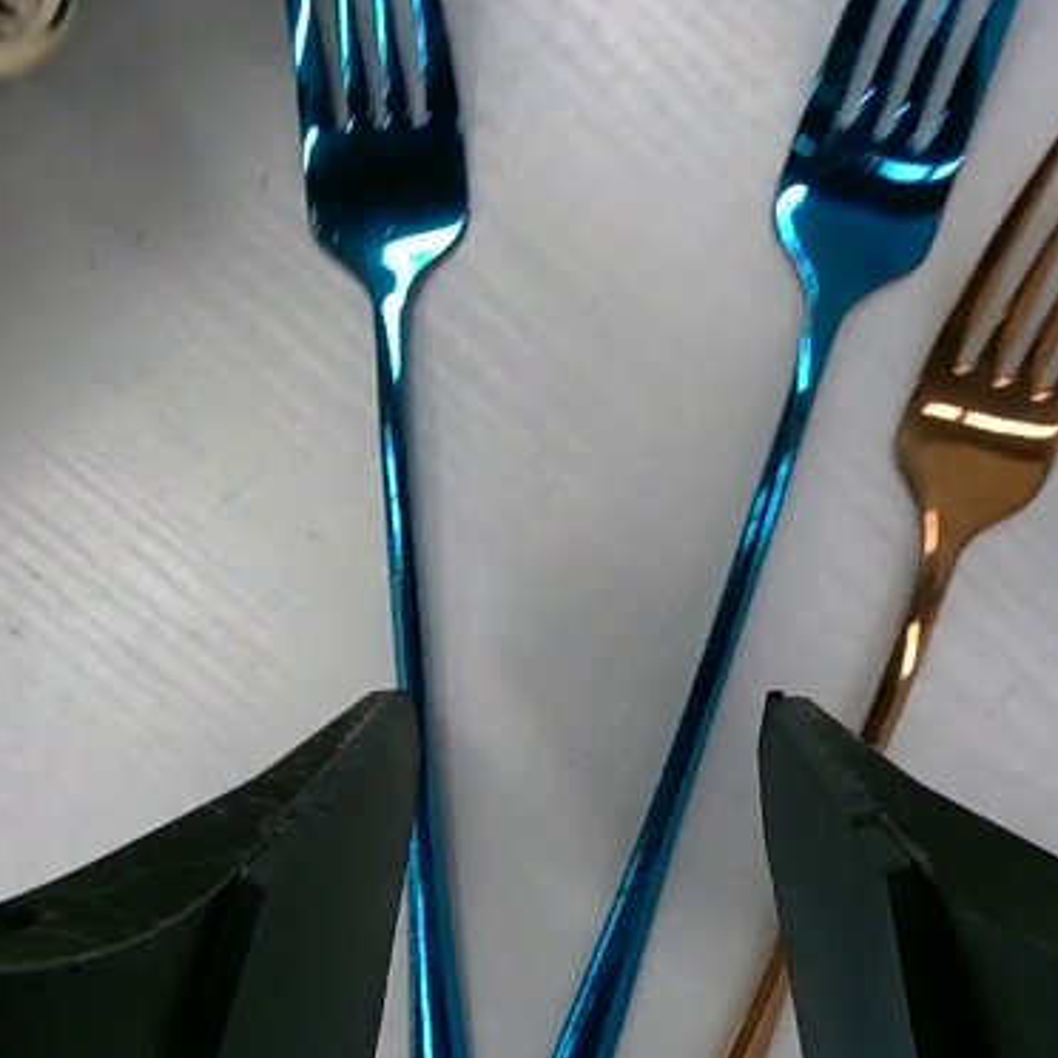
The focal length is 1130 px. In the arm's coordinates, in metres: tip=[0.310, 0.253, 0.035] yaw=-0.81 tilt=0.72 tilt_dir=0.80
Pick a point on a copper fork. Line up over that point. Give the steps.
Copper fork: at (962, 439)
Going straight down, the gripper lands at: (591, 670)
Gap right in the picture ≈ 0.055 m
Gap up in the picture ≈ 0.036 m
Picture right, in the arm's axes = (cos(yaw), sin(yaw)) = (cos(-0.81), sin(-0.81)) = (0.689, -0.724)
Picture up, in the arm's axes = (-sin(yaw), cos(yaw)) = (0.724, 0.689)
Move = gap right · picture right + gap up · picture up = 0.055 · (0.689, -0.724) + 0.036 · (0.724, 0.689) = (0.064, -0.015) m
Goal = tip + move = (0.310, 0.253) + (0.064, -0.015) = (0.374, 0.238) m
Length of the move = √(0.064² + (-0.015)²) = 0.066 m
Lined up before the move (within 0.02 m)? 0.066 ≥ 0.02, so no
